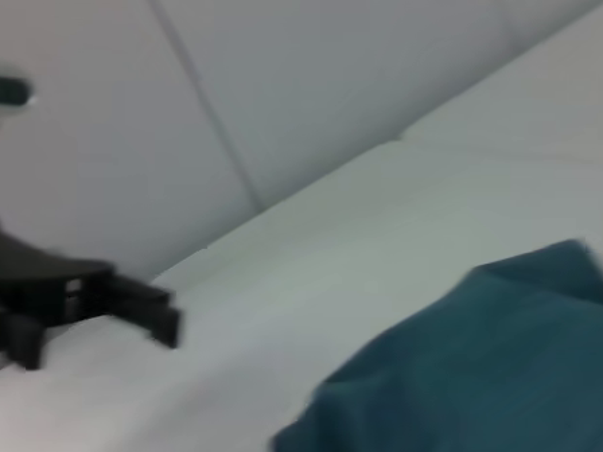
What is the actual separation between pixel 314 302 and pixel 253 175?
31.8cm

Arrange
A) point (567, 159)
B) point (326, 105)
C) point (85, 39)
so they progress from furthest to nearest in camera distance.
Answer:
1. point (326, 105)
2. point (85, 39)
3. point (567, 159)

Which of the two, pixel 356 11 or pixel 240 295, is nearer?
pixel 240 295

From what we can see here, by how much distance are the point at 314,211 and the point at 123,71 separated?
25.0 cm

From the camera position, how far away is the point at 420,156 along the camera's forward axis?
85.1cm

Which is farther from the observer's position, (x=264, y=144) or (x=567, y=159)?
(x=264, y=144)

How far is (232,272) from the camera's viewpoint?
0.794m

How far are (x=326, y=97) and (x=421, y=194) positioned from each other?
247 millimetres

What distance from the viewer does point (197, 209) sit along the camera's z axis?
92.3 cm

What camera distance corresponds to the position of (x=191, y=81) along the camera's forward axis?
0.897 meters

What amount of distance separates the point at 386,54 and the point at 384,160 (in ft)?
0.523

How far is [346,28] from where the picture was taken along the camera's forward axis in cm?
95.1

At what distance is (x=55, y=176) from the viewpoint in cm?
85.0

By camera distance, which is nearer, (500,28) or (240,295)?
(240,295)

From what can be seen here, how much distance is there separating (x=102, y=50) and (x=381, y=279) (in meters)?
0.407

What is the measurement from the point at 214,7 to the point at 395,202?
30.6 centimetres

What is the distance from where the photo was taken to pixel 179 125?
900 millimetres

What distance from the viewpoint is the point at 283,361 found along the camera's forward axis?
597 mm

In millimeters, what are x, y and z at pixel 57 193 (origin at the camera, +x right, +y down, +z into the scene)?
(-255, -34, 853)

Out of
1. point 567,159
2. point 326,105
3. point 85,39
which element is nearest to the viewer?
point 567,159

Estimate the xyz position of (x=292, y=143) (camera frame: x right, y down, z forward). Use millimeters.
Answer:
(-10, -97, 956)

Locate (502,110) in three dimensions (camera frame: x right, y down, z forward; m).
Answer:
(0.212, -0.121, 0.867)

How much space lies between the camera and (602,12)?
40.32 inches
